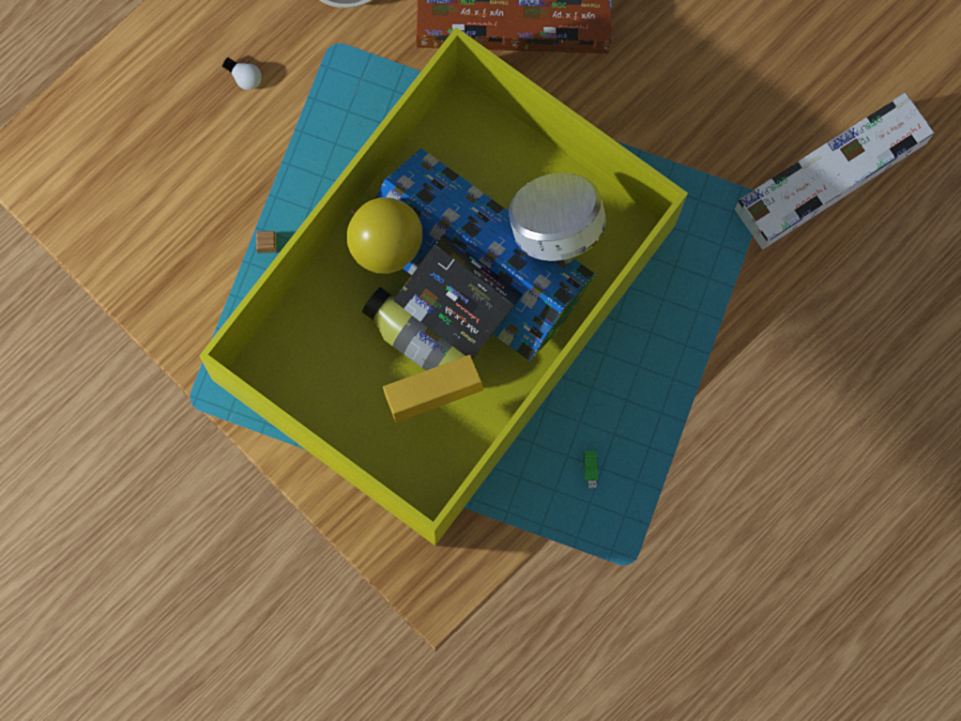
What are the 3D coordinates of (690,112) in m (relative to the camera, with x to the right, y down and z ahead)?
(0.201, -0.238, 2.270)

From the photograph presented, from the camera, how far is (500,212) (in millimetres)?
2183

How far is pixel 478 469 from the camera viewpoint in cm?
208.1

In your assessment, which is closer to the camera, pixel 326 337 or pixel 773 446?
pixel 326 337

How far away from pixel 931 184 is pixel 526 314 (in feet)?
3.55

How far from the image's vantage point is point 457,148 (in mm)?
2256

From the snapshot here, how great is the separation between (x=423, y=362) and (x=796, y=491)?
0.94m

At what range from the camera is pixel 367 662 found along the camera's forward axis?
9.649 feet

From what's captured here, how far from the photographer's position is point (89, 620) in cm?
294.6

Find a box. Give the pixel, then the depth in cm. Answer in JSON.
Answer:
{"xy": [457, 297], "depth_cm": 212.3}

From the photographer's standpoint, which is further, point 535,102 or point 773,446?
point 773,446

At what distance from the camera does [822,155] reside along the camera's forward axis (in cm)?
222.3

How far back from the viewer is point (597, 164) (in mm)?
2222

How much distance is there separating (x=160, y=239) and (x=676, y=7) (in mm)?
543

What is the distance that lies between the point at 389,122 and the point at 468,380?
0.804ft

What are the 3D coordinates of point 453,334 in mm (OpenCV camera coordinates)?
(-24, -23, 2138)

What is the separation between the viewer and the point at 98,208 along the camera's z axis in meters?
2.24
